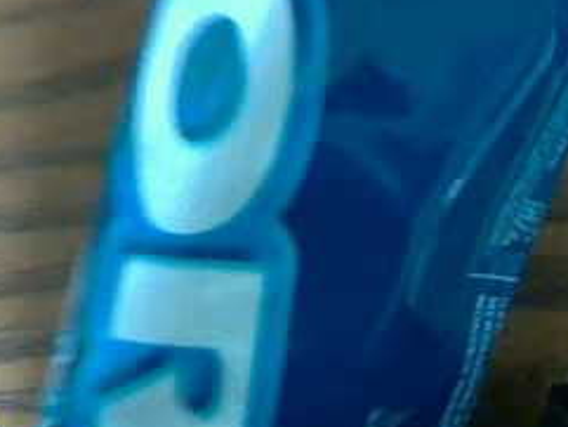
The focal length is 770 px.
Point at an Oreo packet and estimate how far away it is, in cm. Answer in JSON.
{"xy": [387, 20], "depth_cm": 6.9}
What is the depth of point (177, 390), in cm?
7.1
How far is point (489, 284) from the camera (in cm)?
7.7
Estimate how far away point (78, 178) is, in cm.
11.6
